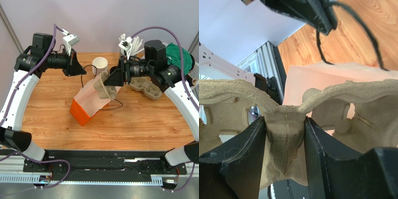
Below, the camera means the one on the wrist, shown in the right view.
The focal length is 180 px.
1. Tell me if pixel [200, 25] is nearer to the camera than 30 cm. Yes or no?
no
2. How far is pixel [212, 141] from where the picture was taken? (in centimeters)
15.4 cm
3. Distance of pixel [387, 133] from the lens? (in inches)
5.7 in
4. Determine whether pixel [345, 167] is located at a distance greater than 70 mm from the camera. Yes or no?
no
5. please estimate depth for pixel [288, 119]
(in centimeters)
12.0 cm
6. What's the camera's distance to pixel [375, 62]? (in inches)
20.7 in
